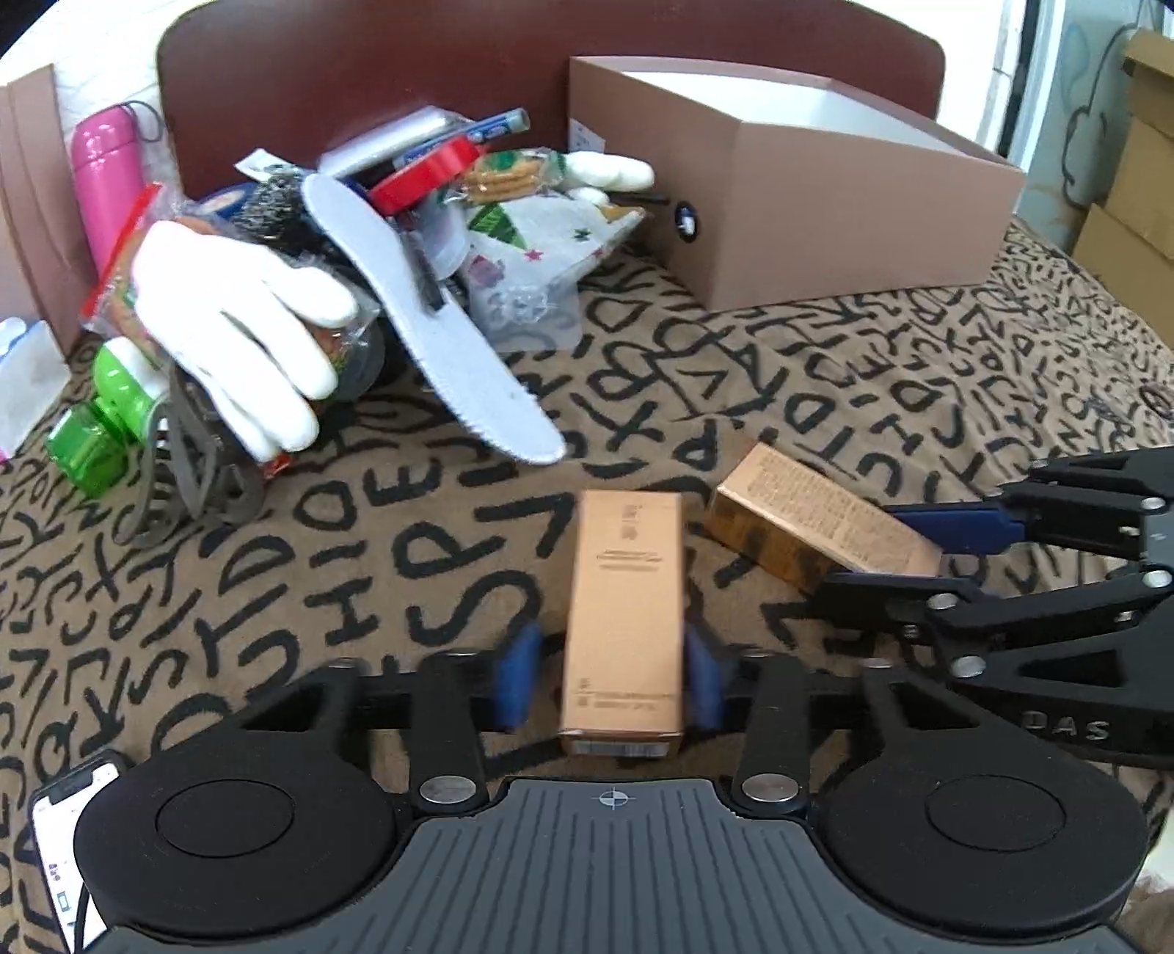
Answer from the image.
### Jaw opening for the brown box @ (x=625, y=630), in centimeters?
3.1

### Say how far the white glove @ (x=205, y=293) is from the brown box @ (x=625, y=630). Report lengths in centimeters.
20.8

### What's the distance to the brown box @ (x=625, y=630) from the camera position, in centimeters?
14.6

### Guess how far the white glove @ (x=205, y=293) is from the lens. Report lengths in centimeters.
16.7

